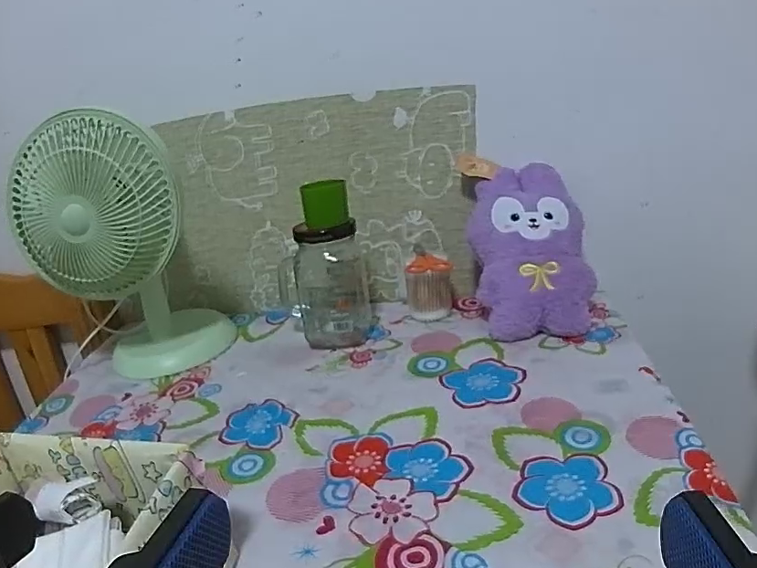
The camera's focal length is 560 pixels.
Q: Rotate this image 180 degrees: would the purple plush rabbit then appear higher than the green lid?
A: yes
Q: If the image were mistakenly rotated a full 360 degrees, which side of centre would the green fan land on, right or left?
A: left
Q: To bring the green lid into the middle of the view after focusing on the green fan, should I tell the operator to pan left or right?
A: right
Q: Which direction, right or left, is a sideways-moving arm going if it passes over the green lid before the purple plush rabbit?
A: right
